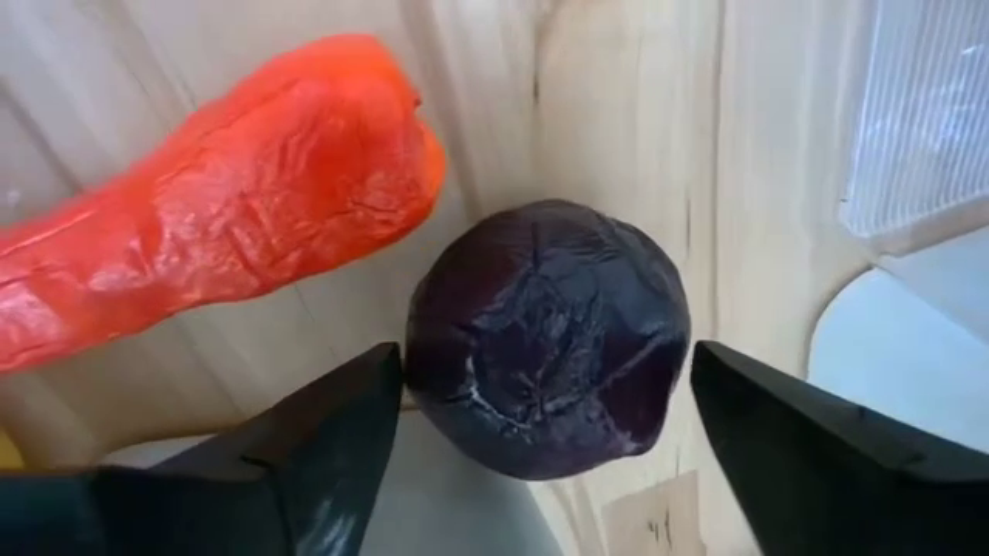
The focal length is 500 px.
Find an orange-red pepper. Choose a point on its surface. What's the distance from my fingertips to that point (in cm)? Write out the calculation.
Where the fingertips would meet: pixel (547, 366), depth ~ 10.9 cm
Orange-red pepper: pixel (201, 201), depth ~ 8.2 cm
Forward = object depth - fingertip depth = 8.2 - 10.9 = -2.7 cm
Right of the fingertips ~ -6.0 cm
Down from the fingertips ~ -3.2 cm
Total distance = sqrt(forward**2 + right**2 + down**2) = sqrt((-2.7)**2 + (-6.0)**2 + (-3.2)**2) = 7.3 cm
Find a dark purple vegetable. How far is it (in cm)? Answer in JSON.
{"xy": [550, 335], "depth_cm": 9.3}
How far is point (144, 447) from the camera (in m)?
0.13
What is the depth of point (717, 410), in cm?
9.4
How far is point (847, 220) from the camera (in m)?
0.16
